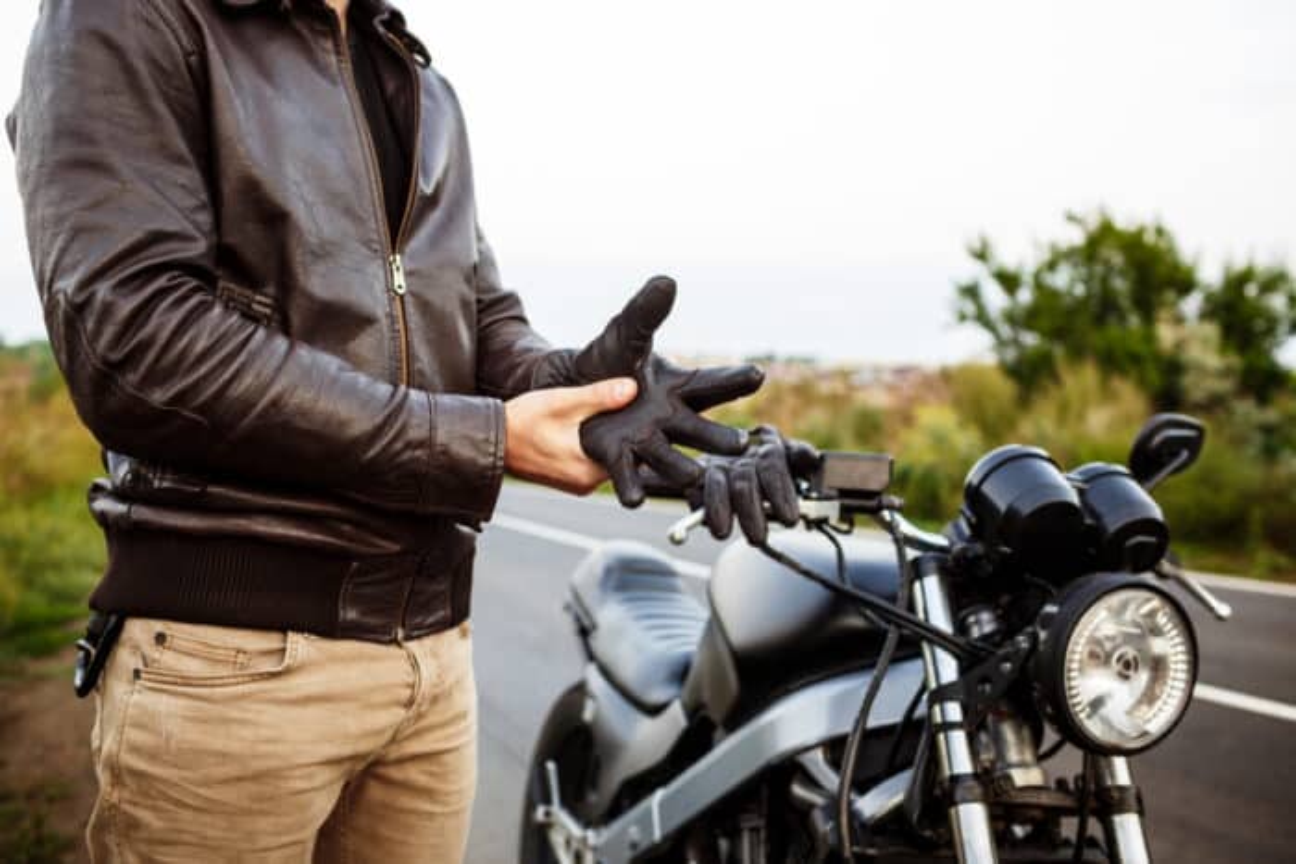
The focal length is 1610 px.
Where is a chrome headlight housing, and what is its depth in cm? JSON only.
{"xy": [1115, 663], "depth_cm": 153.6}
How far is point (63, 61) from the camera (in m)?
1.385
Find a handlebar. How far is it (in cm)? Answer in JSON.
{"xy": [939, 543], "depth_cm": 174.6}
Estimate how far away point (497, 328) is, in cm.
180.9
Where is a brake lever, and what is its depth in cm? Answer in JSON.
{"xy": [802, 509], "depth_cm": 168.1}
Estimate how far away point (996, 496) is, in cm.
164.7
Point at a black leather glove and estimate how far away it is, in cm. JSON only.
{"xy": [654, 398], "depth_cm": 148.8}
